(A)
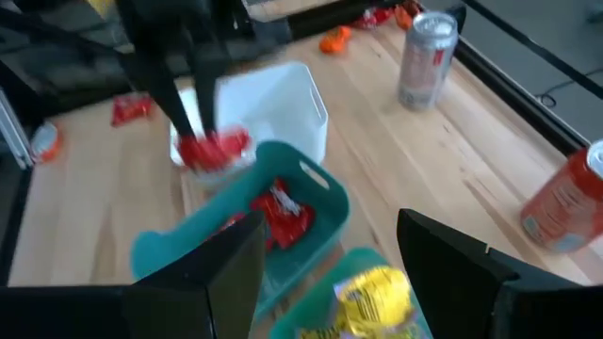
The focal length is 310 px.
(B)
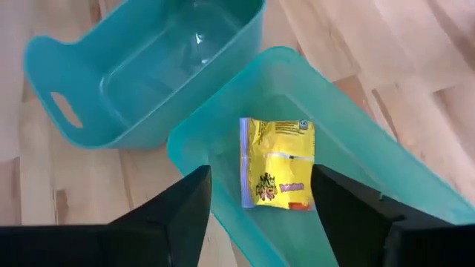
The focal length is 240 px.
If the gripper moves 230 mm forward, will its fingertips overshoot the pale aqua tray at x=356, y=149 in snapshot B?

yep

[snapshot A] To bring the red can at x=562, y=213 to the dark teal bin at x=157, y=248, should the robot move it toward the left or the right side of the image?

left

